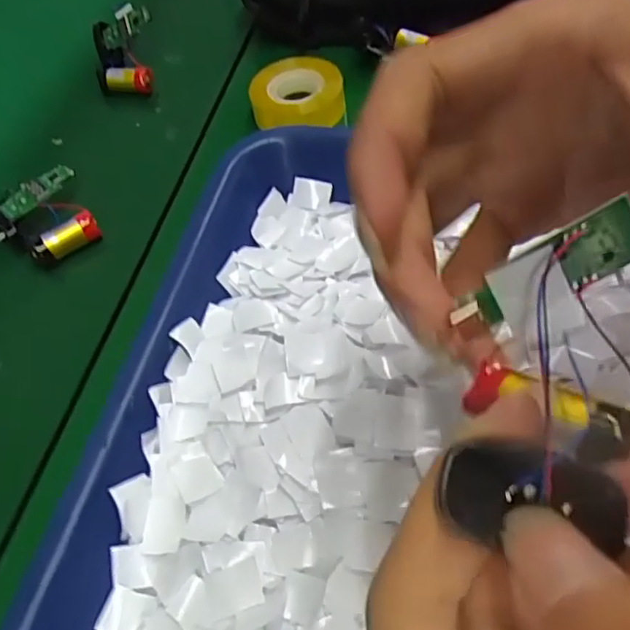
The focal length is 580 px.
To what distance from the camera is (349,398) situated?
0.719ft

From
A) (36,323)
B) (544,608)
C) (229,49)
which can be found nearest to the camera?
(544,608)

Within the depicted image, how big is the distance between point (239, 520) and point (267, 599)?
0.028m

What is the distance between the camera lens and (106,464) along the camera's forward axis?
0.698 feet

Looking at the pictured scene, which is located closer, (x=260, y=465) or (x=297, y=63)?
(x=260, y=465)

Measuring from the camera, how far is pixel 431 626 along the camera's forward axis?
0.098 m

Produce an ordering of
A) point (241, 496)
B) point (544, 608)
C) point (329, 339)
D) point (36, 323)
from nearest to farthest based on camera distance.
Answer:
point (544, 608) < point (241, 496) < point (329, 339) < point (36, 323)

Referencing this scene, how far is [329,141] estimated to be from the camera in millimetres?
305

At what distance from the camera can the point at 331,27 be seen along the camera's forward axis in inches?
15.38

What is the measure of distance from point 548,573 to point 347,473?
123mm

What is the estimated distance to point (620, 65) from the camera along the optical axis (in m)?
0.135

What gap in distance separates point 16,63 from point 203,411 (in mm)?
919

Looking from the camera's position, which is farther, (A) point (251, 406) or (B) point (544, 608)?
(A) point (251, 406)

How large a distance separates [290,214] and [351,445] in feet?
0.467

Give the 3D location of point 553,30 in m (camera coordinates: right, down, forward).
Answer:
(0.055, -0.065, 0.132)

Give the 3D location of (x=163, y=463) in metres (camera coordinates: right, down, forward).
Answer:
(-0.057, 0.056, 0.221)

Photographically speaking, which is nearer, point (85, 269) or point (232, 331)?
point (232, 331)

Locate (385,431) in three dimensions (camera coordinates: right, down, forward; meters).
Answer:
(0.026, 0.042, 0.211)

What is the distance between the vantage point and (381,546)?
19.6 centimetres

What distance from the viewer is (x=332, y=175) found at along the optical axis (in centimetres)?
30.9

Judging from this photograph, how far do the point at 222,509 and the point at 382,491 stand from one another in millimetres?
58

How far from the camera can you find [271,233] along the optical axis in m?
0.299
